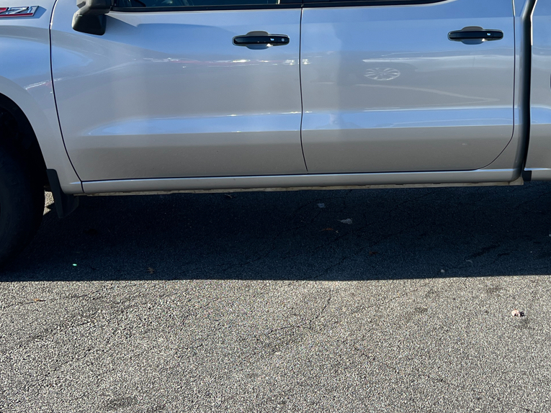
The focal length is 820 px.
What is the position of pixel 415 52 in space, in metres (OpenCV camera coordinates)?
(0.71, -0.78, 4.04)

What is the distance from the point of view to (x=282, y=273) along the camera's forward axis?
453 cm

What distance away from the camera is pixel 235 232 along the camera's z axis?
5237 millimetres

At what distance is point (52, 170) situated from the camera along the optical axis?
4406 mm

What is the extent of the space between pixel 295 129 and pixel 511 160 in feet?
3.82

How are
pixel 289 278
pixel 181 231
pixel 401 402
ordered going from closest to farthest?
1. pixel 401 402
2. pixel 289 278
3. pixel 181 231

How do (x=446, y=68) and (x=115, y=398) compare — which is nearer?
(x=115, y=398)

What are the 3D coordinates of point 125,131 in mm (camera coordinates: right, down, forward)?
(-756, -389, 4259)

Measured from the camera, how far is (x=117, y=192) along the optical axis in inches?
176

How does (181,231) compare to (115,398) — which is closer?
(115,398)

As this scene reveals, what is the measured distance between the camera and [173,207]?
228 inches

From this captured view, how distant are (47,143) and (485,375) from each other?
2464 mm

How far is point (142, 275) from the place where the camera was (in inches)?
181

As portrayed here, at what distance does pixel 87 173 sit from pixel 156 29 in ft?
2.77

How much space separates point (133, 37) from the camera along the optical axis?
13.7ft

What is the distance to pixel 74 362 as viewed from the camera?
12.1 feet

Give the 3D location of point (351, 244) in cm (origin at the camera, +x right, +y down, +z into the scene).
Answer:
(46, 22, 495)

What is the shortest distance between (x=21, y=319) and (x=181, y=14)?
5.47ft

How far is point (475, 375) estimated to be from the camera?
3.37 metres

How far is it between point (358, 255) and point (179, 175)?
1.14 metres

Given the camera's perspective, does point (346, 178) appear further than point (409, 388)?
Yes

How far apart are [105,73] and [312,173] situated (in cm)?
117

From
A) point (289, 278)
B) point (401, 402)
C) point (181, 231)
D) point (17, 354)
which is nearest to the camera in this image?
point (401, 402)
